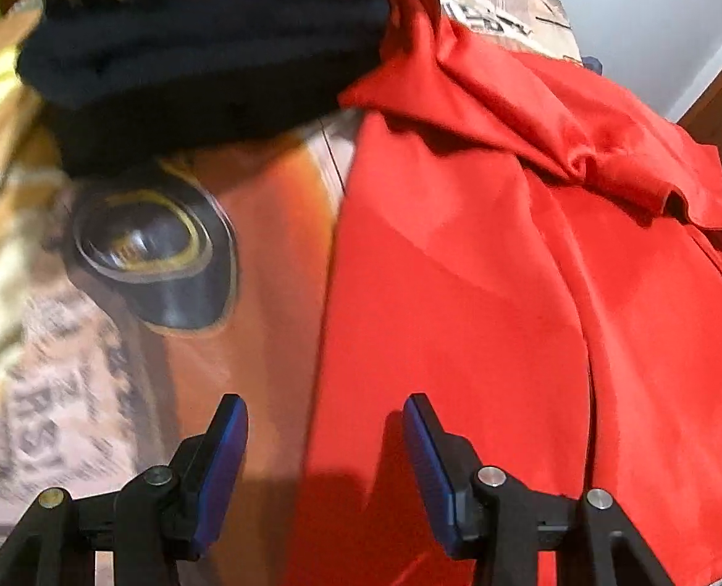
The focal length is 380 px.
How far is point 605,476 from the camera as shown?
12.1 cm

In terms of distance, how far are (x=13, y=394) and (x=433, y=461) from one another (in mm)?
234

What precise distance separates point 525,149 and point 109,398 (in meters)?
0.29

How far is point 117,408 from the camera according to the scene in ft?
0.55

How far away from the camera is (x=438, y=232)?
0.584 feet

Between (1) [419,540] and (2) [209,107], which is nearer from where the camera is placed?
(1) [419,540]

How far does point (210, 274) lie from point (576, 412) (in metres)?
0.20

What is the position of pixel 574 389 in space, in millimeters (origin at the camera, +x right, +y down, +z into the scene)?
(91, 39, 139)

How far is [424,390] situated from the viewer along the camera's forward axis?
139 millimetres

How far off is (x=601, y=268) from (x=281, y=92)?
22.8 centimetres

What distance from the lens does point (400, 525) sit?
4.47 inches

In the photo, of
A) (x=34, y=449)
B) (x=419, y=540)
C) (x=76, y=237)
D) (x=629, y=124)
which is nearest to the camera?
(x=419, y=540)

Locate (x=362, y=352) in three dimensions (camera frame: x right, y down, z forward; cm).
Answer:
(0.1, 2.3, 14.6)

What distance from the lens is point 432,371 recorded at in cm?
14.4

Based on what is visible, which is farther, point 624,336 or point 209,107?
point 209,107

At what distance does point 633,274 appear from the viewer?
18.3 cm

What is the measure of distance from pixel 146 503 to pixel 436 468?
0.07 meters

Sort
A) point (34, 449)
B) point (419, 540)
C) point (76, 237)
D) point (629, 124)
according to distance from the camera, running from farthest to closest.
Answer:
point (629, 124) → point (76, 237) → point (34, 449) → point (419, 540)

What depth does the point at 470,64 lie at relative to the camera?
22.9 centimetres

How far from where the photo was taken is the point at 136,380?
0.579ft

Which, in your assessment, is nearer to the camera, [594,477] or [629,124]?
[594,477]

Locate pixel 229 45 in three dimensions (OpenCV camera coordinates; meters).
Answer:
(-0.072, -0.145, 0.176)

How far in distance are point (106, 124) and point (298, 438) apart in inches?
9.08
